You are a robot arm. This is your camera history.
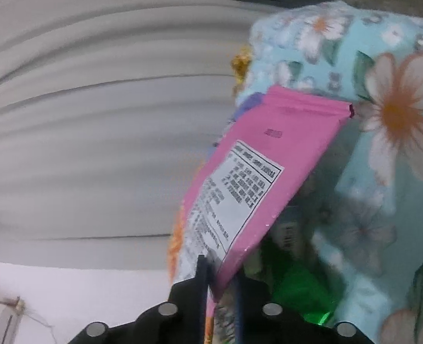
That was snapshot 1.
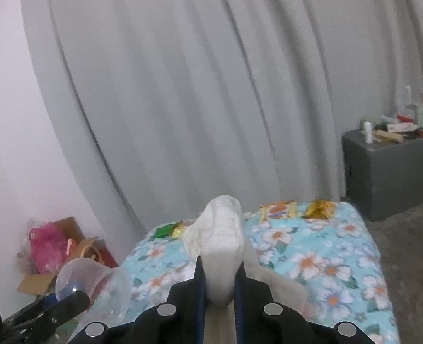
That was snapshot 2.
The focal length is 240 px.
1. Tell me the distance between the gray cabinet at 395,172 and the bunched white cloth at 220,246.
approximately 112.4 centimetres
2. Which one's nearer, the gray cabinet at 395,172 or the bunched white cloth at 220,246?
the bunched white cloth
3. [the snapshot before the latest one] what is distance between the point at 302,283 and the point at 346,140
approximately 9.4 centimetres
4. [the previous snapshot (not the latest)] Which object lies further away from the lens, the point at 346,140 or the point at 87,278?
the point at 87,278
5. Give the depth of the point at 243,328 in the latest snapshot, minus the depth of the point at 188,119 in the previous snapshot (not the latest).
-111.1 centimetres
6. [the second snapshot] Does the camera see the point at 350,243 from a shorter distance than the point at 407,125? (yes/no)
yes
